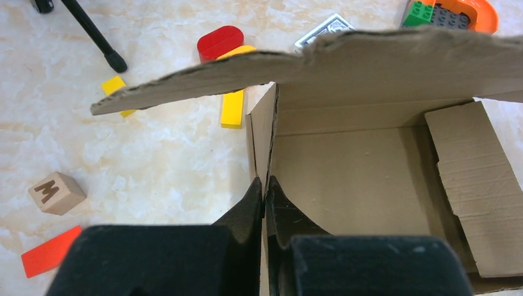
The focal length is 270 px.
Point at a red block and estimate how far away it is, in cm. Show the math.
Location: (222, 40)
Edges: (198, 53), (241, 31)
Size in pixels = √((241 - 198)² + (53 - 31)²) = 48 px
True size ≈ 6.4 cm
Distance from the camera = focal length × true size / size in pixels = 270 × 6.4 / 48 = 36.0 cm
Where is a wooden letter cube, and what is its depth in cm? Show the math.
Location: (57, 193)
Edges: (45, 178), (68, 210)
Size in pixels = √((68 - 45)² + (210 - 178)²) = 39 px
True size ≈ 3.9 cm
Distance from the camera = focal length × true size / size in pixels = 270 × 3.9 / 39 = 27.0 cm
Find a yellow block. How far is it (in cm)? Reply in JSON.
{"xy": [233, 114], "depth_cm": 32.5}
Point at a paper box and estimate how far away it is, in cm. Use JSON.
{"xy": [349, 147], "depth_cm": 32.7}
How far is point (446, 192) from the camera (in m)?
0.281
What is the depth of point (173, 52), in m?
0.366
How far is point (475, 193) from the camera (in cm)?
27.0
